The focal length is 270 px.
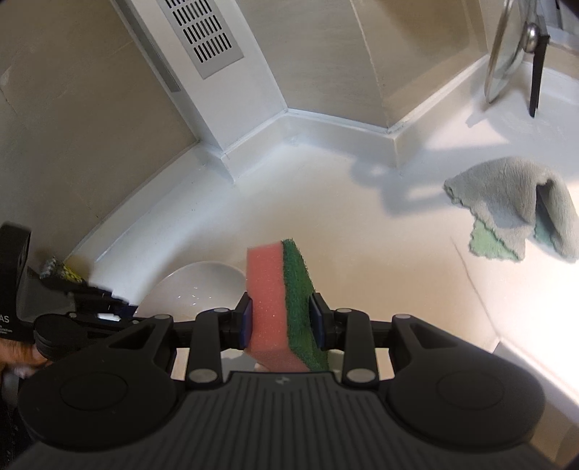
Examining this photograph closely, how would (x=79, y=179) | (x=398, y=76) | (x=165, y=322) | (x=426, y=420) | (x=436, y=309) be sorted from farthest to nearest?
(x=79, y=179) → (x=398, y=76) → (x=436, y=309) → (x=165, y=322) → (x=426, y=420)

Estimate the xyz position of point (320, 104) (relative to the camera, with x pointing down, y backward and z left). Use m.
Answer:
(-0.197, -0.349, -0.044)

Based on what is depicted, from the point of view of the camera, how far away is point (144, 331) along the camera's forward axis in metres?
0.076

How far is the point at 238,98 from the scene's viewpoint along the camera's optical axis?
0.363m

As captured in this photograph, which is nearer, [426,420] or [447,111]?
[426,420]

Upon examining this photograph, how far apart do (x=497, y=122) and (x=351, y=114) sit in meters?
0.233

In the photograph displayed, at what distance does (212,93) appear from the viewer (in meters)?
0.339

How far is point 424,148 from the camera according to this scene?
0.310 metres

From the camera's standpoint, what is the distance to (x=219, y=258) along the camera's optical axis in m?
0.335

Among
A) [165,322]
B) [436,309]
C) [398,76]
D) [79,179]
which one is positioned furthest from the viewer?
[79,179]

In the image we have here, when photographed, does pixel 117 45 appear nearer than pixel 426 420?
No

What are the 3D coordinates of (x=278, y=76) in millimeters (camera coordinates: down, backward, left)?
(-258, -364, 17)

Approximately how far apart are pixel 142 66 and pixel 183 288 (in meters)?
0.417

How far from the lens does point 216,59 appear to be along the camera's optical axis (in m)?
0.313

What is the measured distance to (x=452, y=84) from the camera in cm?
30.6

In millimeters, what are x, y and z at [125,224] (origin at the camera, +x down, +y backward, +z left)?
(-35, -467, 329)

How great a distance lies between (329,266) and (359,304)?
0.173ft

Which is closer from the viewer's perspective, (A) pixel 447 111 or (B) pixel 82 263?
(A) pixel 447 111

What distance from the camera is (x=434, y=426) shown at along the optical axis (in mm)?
39

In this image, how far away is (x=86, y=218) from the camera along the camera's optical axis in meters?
0.419

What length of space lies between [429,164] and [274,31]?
0.898ft

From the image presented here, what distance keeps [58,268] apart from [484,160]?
73.5 cm

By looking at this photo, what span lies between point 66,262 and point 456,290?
2.135 feet
